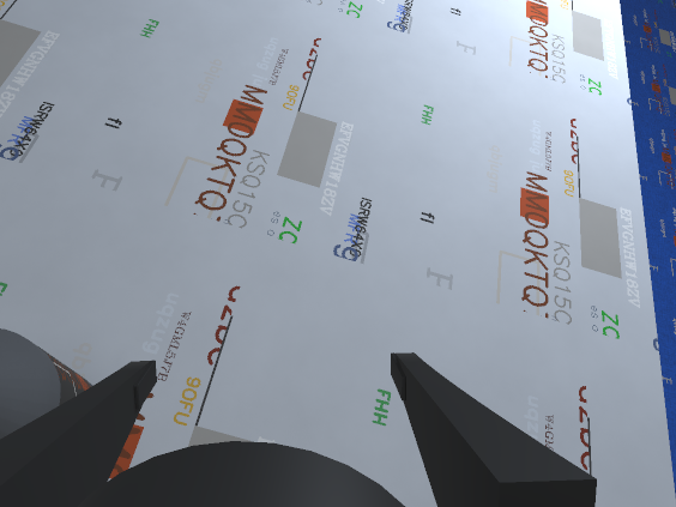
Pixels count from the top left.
### What's the forward offset of the spot at (617, 488) from the fingertips along the tool axis (cm)? Just the number.
17.8

### How much reach is still needed along the approach axis to get level with the spot at (314, 88) (cm)? Just the number.
36.1

### Where do I need to move, side to side and up and down, to be pointing at the spot at (320, 231) (cm)? Just the number. Positive means left and down.
-2.8, -0.4

### How should I move, left or right, to get my gripper in line with the spot at (617, 488)?
right

### Is the target, the spot at (314, 88), left or right of where the fingers are?
right

